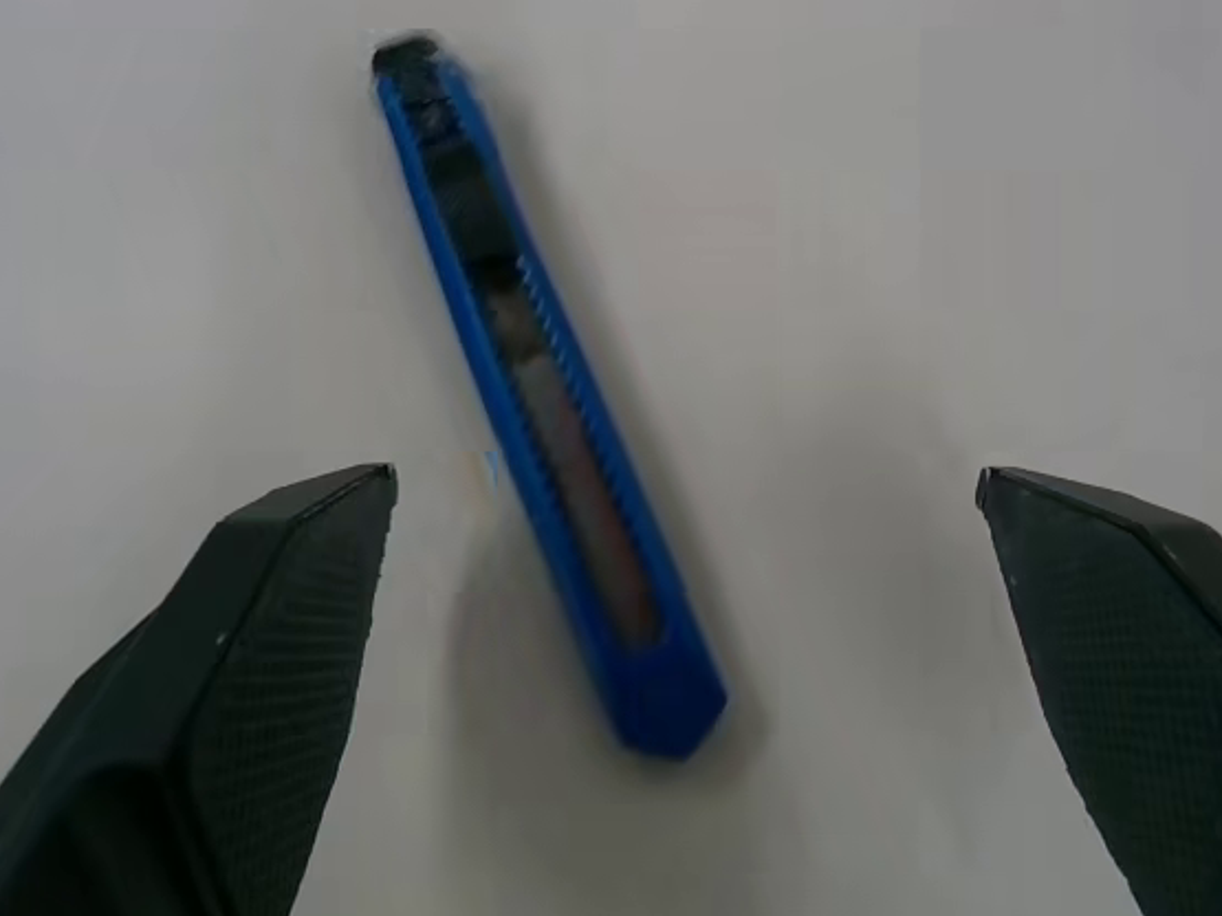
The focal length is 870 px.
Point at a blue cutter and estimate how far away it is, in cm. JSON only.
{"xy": [542, 388], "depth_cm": 12.6}
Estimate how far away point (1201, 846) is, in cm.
6.4
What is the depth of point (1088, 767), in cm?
7.9
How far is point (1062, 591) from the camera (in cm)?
8.4
